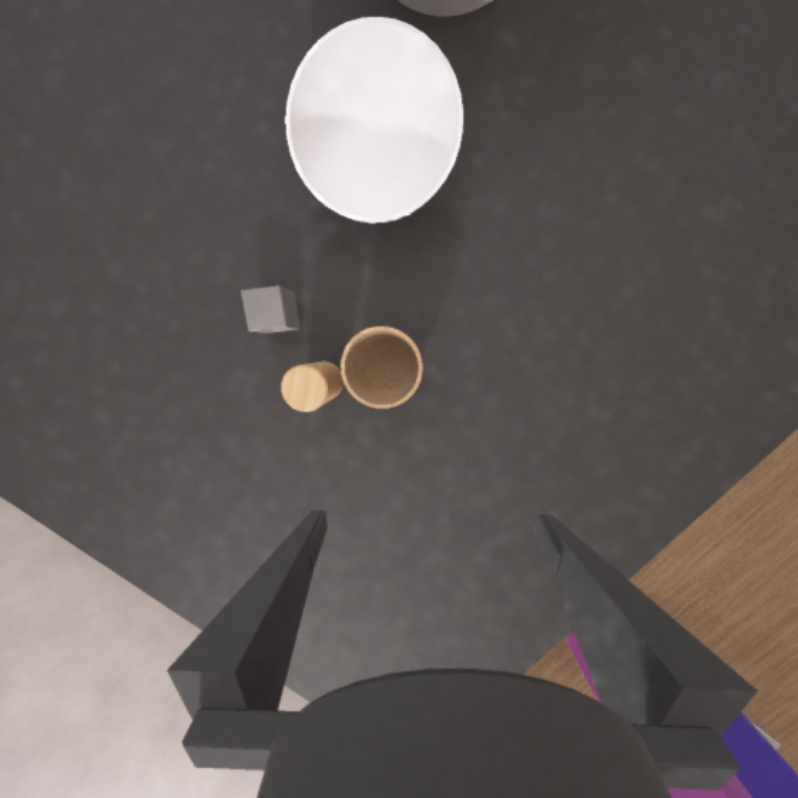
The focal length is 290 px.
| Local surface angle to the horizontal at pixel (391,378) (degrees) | 0 |
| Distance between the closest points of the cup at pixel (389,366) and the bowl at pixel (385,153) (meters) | 0.09 |
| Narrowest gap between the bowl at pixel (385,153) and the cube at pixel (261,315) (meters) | 0.08 |
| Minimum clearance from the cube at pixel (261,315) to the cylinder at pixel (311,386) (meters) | 0.04 |
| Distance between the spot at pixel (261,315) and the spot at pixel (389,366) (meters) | 0.13 |
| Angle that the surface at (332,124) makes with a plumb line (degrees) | 53 |
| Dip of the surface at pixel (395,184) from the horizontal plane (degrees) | 2 |
